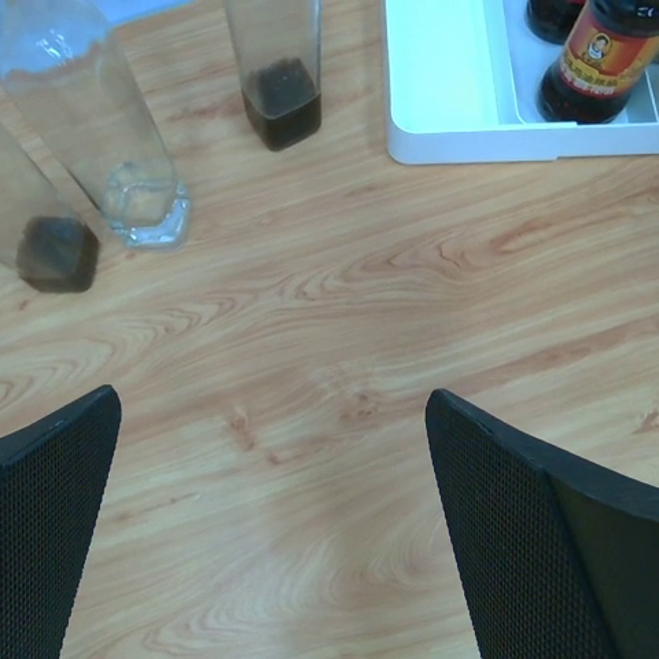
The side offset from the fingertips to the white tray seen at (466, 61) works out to 16.7 centimeters right.
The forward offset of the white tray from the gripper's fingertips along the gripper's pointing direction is 40.5 centimeters.
